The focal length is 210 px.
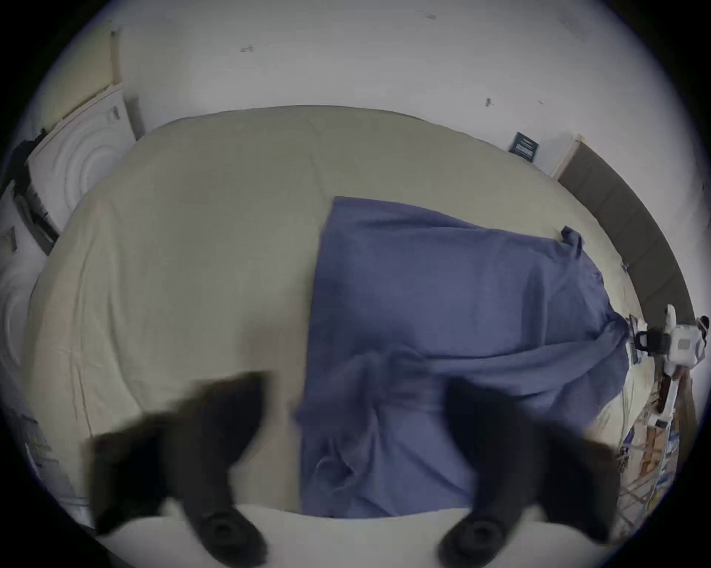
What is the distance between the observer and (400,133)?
0.44 m

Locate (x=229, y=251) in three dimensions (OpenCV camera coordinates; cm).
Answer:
(-12.8, -3.4, 18.5)

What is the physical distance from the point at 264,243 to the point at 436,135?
625 millimetres

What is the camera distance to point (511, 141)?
66.9cm

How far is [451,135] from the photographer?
1.821 ft

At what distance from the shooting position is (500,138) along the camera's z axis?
67.3 cm

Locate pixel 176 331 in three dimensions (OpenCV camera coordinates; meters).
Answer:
(-0.158, 0.041, 0.139)

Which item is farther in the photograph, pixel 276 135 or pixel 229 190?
pixel 276 135

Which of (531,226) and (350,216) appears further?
(531,226)

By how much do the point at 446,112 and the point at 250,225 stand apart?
3.011ft

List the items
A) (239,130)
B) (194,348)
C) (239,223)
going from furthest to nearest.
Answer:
(239,130) → (239,223) → (194,348)

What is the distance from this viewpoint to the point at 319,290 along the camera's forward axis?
17.8 cm

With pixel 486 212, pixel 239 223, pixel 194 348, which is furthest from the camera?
pixel 486 212

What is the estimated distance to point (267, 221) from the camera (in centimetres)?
21.1

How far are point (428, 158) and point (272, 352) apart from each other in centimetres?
44.5

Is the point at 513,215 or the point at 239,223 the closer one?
the point at 239,223

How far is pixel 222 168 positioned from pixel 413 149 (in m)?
0.38

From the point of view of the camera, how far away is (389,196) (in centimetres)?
26.3

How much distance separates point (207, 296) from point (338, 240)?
0.445ft

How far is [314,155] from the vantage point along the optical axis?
11.95 inches

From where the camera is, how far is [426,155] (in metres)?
0.38

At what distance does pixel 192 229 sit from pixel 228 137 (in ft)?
1.08

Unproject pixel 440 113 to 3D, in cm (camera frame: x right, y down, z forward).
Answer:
(35.2, -71.1, 63.2)
